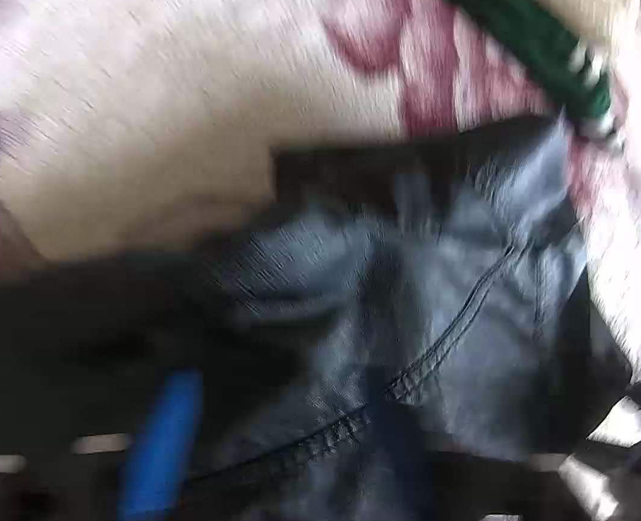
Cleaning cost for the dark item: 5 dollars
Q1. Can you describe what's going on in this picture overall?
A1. A dark, shiny, leather-like item with stitched seams lies on a soft cream fabric with reddish-pink patterning. A green object with whitish parts is at the upper right, and a blue strip shows near the bottom left. The picture is somewhat blurry.

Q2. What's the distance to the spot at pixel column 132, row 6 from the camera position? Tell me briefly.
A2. About 16.7 cm from the camera.

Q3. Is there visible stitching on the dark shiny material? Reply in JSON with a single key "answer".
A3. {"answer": "yes"}

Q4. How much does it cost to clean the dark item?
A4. Cleaning the dark item costs 5 dollars.

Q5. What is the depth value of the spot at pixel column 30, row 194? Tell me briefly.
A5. Estimated at 14.6 cm.

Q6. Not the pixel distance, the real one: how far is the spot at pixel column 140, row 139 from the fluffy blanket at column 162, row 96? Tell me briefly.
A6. Looks like 2.8 cm.

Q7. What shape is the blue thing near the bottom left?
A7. It is a straight, elongated strip, roughly rectangular.

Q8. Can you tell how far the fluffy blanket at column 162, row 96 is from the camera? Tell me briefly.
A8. Somewhere near 16.9 cm.

